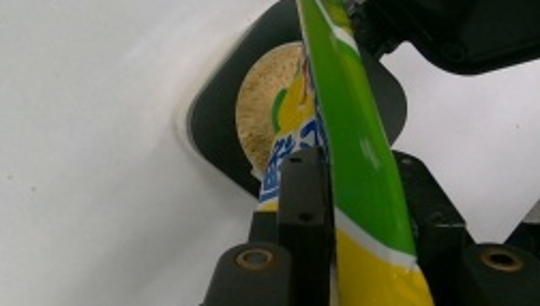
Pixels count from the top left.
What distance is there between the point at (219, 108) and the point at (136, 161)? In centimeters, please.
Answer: It comes to 9 centimeters.
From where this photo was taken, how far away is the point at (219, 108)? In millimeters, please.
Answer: Roughly 172 millimeters.
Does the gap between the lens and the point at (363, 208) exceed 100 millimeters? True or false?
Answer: False
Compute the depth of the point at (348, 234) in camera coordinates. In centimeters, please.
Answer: The point at (348, 234) sits about 8 centimeters away.
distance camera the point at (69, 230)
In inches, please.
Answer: 9 inches.
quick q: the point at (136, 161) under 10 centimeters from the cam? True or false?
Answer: False
